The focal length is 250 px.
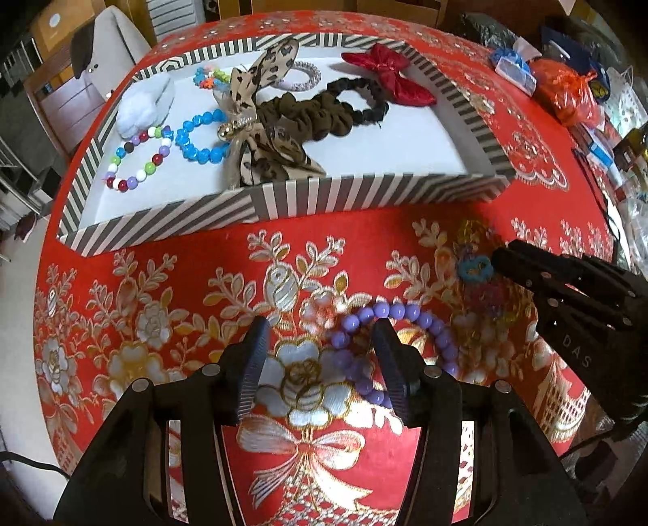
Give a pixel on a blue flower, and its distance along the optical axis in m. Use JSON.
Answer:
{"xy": [474, 270], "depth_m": 0.138}

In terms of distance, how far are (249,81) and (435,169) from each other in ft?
0.497

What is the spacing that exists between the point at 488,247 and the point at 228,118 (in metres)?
0.206

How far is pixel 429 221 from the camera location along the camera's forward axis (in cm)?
15.5

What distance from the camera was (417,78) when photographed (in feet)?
0.677

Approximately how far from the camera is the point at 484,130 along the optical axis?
151mm

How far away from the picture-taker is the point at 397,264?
14.3cm

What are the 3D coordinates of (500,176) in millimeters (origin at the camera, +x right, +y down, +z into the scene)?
(120, -59, 128)

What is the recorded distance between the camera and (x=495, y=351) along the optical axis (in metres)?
0.129

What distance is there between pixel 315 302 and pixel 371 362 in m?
0.045

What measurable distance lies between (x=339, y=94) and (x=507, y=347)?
0.801 ft

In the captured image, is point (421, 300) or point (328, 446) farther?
point (421, 300)

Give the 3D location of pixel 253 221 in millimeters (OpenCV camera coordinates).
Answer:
(-40, -25, 141)

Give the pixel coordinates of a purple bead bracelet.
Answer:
(409, 313)

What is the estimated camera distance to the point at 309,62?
0.212 meters

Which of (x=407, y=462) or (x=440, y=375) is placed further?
(x=407, y=462)

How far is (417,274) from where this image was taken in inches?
5.59

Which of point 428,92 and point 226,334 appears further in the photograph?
point 428,92

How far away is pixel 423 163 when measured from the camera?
17.1cm

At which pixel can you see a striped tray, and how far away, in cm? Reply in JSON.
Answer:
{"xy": [364, 193], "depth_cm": 13.1}
